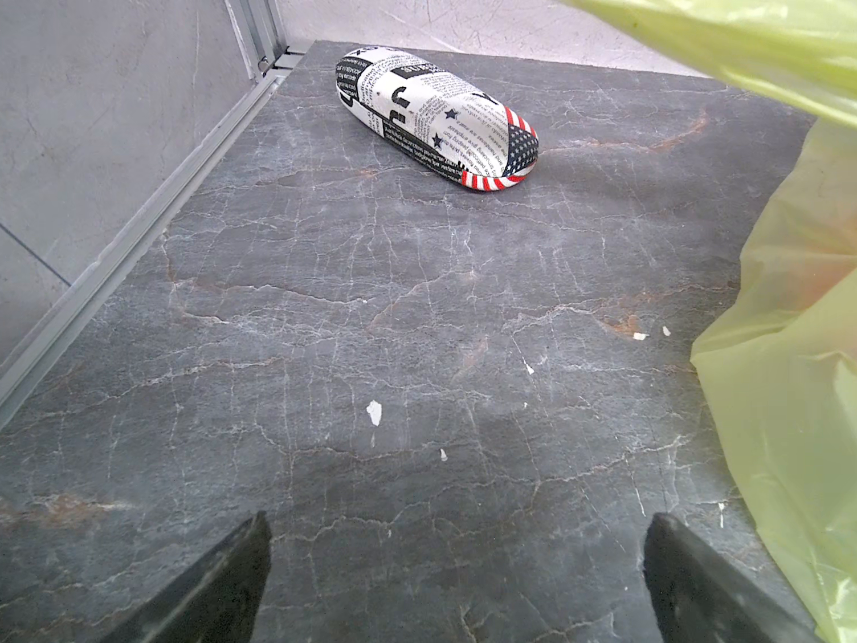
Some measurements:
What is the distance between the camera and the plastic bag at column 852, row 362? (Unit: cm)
11 centimeters

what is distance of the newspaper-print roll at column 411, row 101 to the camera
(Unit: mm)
228 millimeters

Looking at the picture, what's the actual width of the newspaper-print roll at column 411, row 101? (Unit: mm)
56 millimeters

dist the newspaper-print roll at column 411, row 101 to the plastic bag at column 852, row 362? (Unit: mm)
229 millimeters

